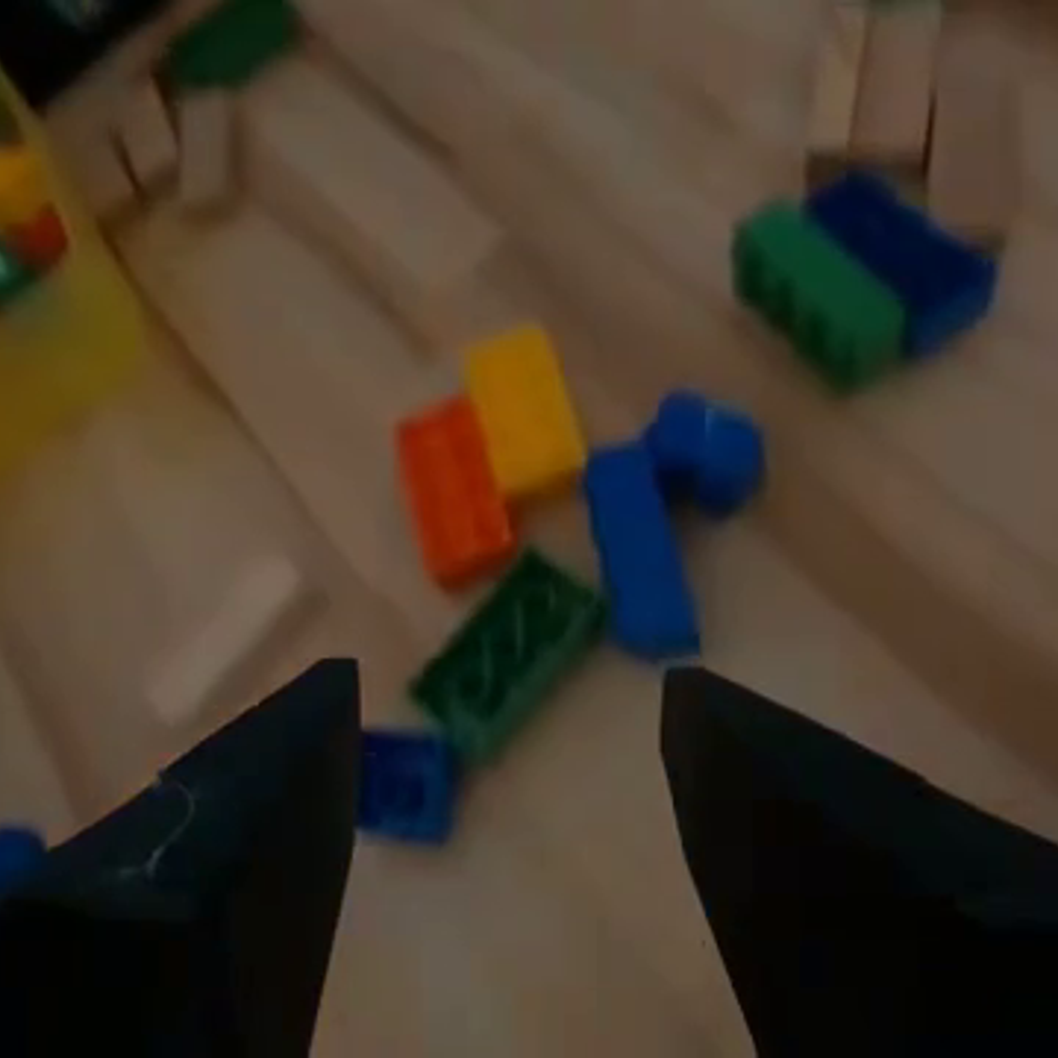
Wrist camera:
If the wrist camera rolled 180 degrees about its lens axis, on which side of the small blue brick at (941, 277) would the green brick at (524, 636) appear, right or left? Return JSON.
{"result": "right"}
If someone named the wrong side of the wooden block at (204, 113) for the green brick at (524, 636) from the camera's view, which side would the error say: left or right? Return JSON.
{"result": "left"}
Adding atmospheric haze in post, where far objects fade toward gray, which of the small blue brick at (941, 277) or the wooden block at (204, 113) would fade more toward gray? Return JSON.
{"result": "the wooden block"}
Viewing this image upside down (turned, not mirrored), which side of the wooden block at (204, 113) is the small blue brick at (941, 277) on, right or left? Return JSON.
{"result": "left"}
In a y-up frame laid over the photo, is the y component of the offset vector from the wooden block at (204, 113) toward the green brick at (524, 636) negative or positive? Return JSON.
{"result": "negative"}
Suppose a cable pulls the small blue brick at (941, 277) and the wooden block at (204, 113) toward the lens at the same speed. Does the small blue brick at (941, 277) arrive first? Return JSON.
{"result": "yes"}
